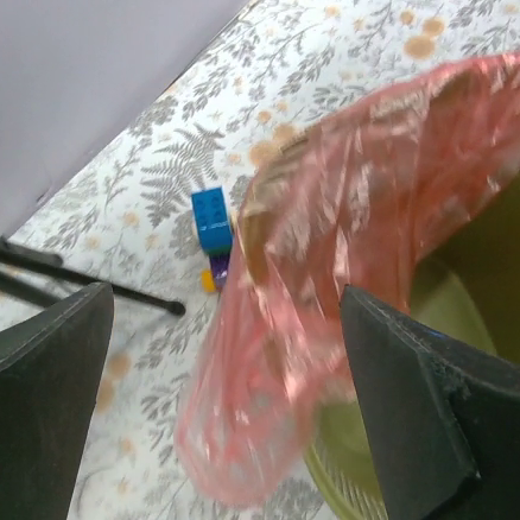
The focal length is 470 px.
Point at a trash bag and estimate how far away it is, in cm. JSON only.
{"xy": [360, 198], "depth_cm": 25.6}
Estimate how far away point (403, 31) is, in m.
0.645
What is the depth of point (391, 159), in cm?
26.1
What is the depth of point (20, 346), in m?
0.091
